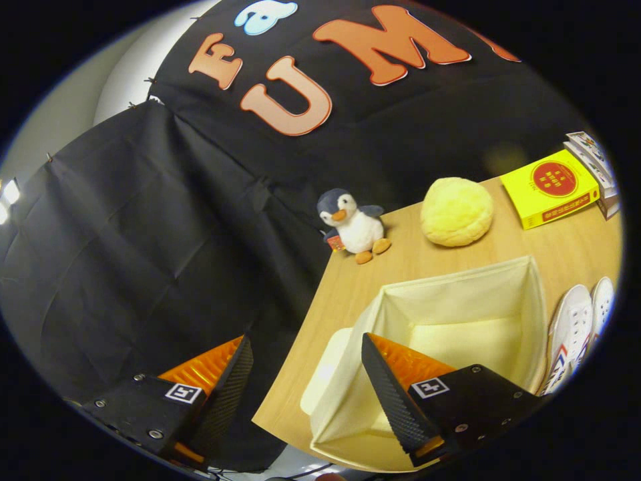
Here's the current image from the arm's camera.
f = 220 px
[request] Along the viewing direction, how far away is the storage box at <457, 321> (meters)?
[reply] 0.270 m.
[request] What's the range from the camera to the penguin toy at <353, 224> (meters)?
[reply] 0.602 m.
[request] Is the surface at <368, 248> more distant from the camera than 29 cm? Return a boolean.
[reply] True
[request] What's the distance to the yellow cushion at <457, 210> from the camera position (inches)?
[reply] 14.1 in.
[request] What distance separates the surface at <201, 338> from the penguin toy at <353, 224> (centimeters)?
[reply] 79.5 cm.
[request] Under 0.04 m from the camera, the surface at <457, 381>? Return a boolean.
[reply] False
